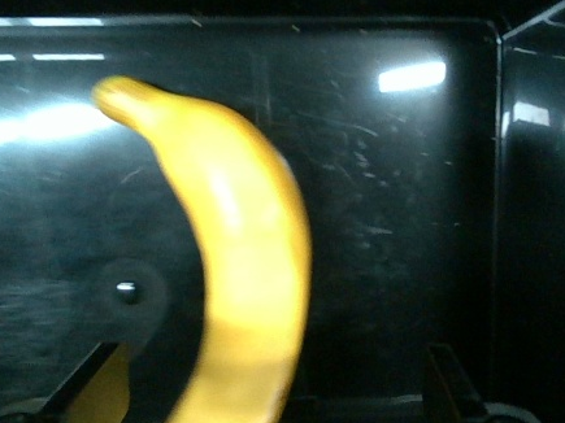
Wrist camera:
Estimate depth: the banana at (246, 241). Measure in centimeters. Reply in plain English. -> The depth of the banana at (246, 241) is 16.3 centimeters.
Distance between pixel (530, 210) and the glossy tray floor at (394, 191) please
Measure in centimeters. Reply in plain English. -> distance from pixel (530, 210) to the glossy tray floor at (394, 191) is roughly 5.1 centimeters
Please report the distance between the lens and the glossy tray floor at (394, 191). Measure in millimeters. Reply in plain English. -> Measured from the camera, the glossy tray floor at (394, 191) is 200 millimeters away.
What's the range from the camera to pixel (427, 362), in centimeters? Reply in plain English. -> In this image, the depth of pixel (427, 362) is roughly 14.3 centimeters.
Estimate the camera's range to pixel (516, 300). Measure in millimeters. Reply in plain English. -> The depth of pixel (516, 300) is 192 millimeters.
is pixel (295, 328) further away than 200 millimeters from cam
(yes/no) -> no
